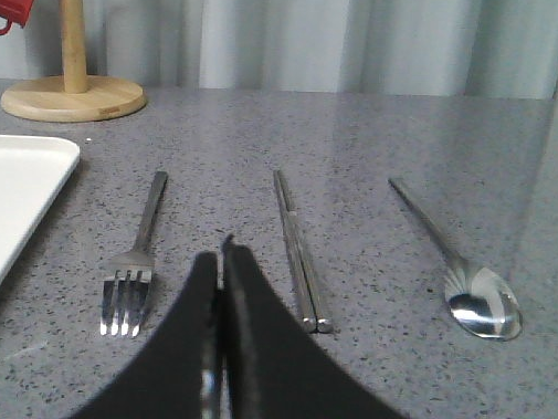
required gripper move to reach the spoon = 13 cm to the right, 11 cm down, 14 cm forward
sideways move to the fork = 5 cm to the left
depth of the fork = 28 cm
